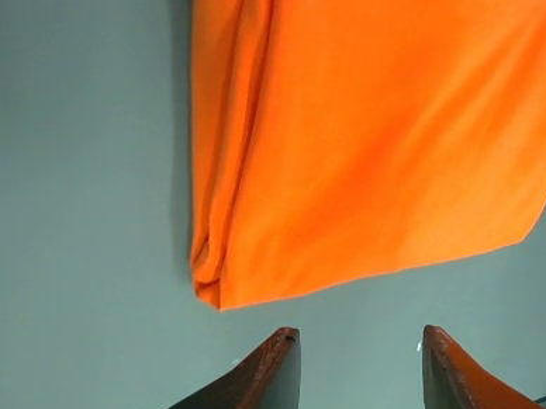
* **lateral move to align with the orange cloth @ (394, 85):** Right 14 mm.
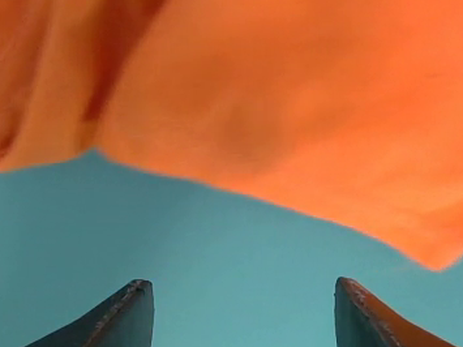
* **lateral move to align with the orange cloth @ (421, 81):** Right 61 mm.
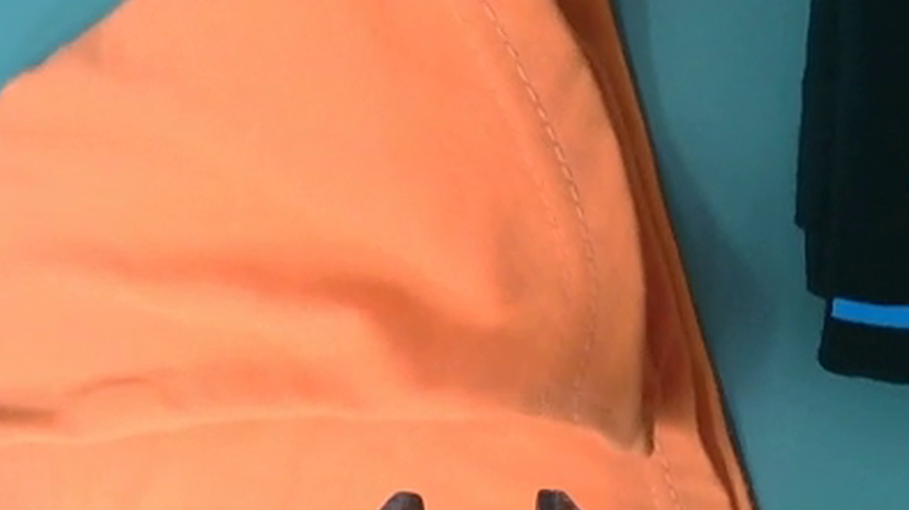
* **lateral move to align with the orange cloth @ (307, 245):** Left 41 mm.
